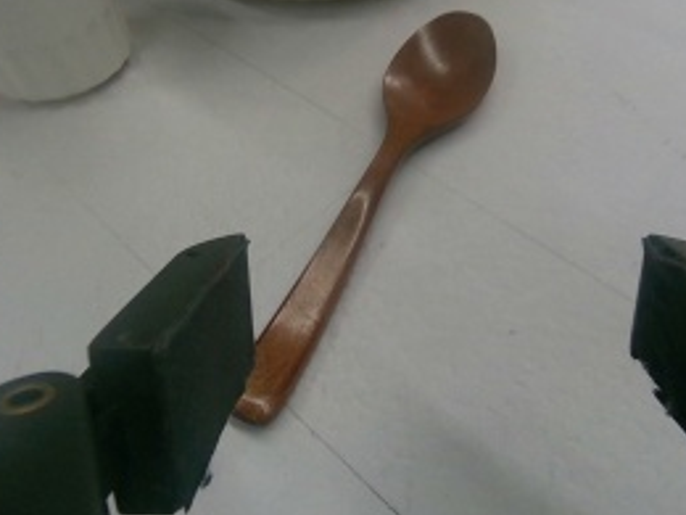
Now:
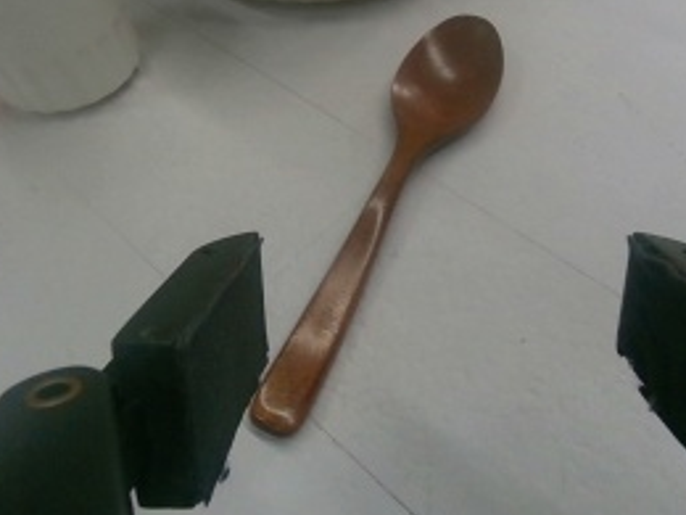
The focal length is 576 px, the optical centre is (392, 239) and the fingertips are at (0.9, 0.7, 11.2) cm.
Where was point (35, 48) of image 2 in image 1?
[23, 33]
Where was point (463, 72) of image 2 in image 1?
[455, 66]
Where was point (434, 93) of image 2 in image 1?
[425, 86]
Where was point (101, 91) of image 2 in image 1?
[90, 80]
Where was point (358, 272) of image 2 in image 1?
[342, 260]
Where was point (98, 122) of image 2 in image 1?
[86, 112]
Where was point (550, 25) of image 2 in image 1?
[544, 24]
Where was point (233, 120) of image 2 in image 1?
[222, 111]
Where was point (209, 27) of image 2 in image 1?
[203, 24]
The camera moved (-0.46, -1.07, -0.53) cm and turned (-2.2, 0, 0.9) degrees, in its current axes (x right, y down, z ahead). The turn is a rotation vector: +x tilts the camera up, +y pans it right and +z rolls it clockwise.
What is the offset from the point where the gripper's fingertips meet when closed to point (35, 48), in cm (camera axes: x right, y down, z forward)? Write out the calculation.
Match in image 1: (23, 33)
Lens distortion: small
With the camera's turn undone = (23, 33) rotated by (2.2, 0, -0.9) degrees = (14, 14)
Shift in y = 14 - 48 = -34 px
Pixels from centre = 14 - 239 = -225 px
Depth = (focal length · move down - pixels from centre · move ahead) / shift = (576 · (-1.07) - (-225) · (-0.53)) / (-34) = (-616.32 - 119.25) / (-34) = -735.57 / (-34) = 21.6 cm
Right of the camera = (x - centre x) · depth / focal length = (35 - 392) · 21.6 / 576 = -13.4 cm
Down from the camera = (y - centre y) · depth / focal length = (48 - 239) · 21.6 / 576 = -7.2 cm
Offset = (right, down, depth) - fingertips = (-13.4, -7.2, 21.6) - (0.9, 0.7, 11.2) = (-14.3, -7.9, 10.4) cm
Between the fingers? no
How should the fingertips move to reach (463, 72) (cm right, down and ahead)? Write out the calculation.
Match in image 1: (455, 66)
Lens distortion: small
With the camera's turn undone = (455, 66) rotated by (2.2, 0, -0.9) degrees = (453, 41)
Shift in y = 41 - 72 = -31 px
Pixels from centre = 41 - 239 = -198 px
Depth = (focal length · move down - pixels from centre · move ahead) / shift = (576 · (-1.07) - (-198) · (-0.53)) / (-31) = (-616.32 - 104.94) / (-31) = -721.26 / (-31) = 23.3 cm
Right of the camera = (x - centre x) · depth / focal length = (463 - 392) · 23.3 / 576 = 2.9 cm
Down from the camera = (y - centre y) · depth / focal length = (72 - 239) · 23.3 / 576 = -6.8 cm
Offset = (right, down, depth) - fingertips = (2.9, -6.8, 23.3) - (0.9, 0.7, 11.2) = (2.0, -7.5, 12.1) cm
Between the fingers? no
